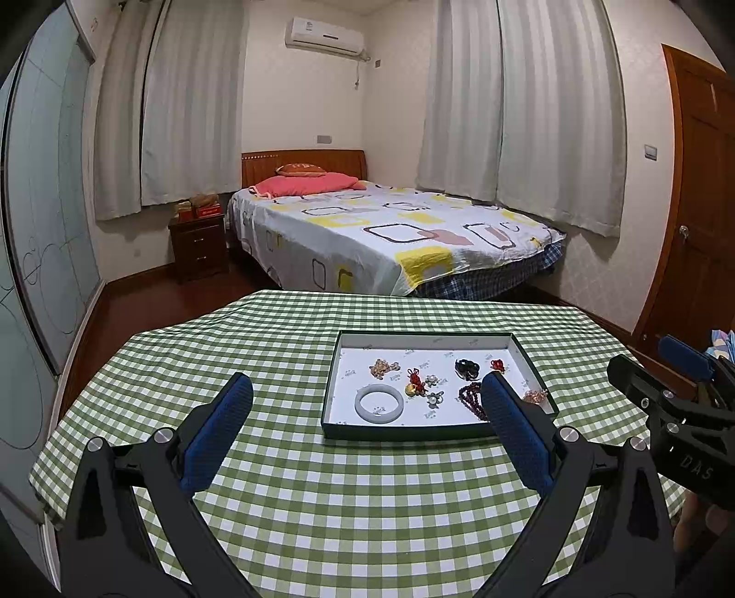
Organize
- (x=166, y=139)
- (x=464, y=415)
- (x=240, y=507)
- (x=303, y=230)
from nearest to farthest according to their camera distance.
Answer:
1. (x=240, y=507)
2. (x=464, y=415)
3. (x=303, y=230)
4. (x=166, y=139)

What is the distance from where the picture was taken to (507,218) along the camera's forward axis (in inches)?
60.18

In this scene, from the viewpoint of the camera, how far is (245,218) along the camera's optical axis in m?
1.818

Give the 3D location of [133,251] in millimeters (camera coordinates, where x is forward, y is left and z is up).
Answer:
(1818, 2048, 390)

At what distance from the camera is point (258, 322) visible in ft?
1.968

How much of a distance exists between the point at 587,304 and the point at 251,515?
2044 mm

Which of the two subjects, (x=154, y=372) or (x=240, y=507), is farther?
(x=154, y=372)

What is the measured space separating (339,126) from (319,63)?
2.583 ft

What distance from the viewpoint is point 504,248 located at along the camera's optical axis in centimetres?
110.1

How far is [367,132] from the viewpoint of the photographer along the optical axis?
2771mm

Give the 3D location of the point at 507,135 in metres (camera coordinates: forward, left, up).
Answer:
(1.561, -0.974, 1.123)

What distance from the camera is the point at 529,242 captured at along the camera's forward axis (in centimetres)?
127.6

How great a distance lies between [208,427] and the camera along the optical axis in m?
0.074

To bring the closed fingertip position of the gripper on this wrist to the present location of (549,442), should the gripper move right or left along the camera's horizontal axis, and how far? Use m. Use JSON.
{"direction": "right", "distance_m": 0.055}

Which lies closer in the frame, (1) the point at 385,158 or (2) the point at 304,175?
(2) the point at 304,175

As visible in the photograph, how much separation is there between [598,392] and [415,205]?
149.4 centimetres

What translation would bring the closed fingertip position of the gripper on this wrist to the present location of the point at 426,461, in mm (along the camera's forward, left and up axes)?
(171, -73, -168)

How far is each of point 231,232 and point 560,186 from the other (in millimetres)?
2584

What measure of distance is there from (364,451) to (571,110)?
2.007 m

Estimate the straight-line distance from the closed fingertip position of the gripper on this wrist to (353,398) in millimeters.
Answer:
294

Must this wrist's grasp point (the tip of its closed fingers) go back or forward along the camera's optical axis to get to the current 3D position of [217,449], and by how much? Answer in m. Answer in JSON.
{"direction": "back", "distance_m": 0.055}

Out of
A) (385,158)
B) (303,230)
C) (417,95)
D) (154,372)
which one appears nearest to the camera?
(154,372)

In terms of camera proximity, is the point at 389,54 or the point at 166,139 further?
the point at 389,54

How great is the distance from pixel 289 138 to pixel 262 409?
8.894ft

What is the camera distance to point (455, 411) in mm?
372

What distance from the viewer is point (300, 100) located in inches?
89.34

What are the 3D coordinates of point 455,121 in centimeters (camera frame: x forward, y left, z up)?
(179.3, -67.3, 133.7)
